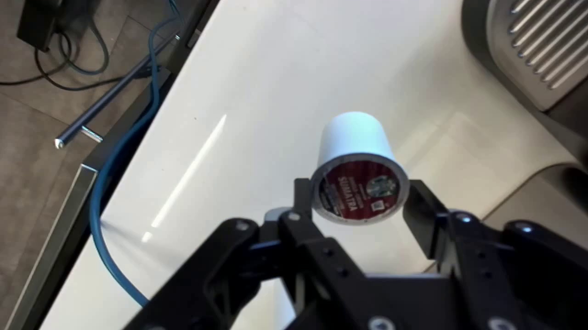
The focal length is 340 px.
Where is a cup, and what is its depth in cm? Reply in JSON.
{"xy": [360, 169], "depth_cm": 15.6}
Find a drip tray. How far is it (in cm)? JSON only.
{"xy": [542, 51], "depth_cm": 24.9}
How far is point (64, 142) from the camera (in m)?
0.41
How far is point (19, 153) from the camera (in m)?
1.26
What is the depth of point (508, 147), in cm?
34.1
